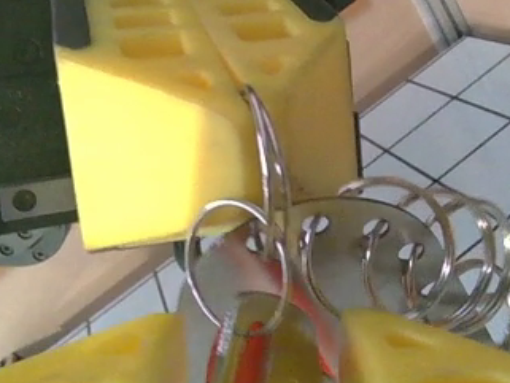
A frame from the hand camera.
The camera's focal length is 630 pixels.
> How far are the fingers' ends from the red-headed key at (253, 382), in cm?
0.7 cm
